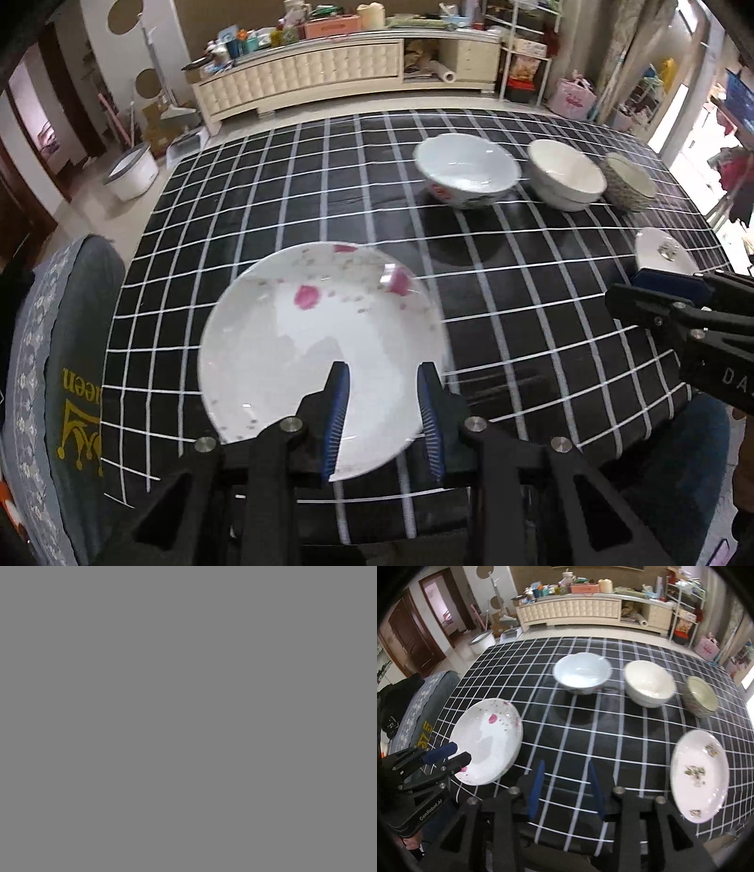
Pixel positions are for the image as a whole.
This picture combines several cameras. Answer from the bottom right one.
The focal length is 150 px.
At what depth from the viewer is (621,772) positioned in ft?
0.724

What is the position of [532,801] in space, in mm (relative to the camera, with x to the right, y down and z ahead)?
(-20, 47, 79)

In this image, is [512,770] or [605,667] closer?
[512,770]

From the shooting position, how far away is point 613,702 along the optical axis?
28.8 cm

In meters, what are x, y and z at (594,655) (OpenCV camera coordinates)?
(0.063, -0.156, 0.289)

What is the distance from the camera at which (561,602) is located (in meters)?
1.083

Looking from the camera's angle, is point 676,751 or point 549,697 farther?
point 549,697

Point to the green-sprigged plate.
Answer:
[700, 775]

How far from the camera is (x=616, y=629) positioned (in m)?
1.236

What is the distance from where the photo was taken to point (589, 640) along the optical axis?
0.418 meters

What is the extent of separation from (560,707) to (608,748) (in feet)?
0.419

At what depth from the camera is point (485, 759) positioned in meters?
0.246

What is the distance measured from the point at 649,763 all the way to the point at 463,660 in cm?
221.6

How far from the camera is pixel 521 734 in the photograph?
0.783 ft

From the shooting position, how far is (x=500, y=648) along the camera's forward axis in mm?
489

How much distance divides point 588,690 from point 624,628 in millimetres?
1556

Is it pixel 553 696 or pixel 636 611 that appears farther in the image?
pixel 636 611

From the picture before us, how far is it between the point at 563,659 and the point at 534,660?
14.3cm
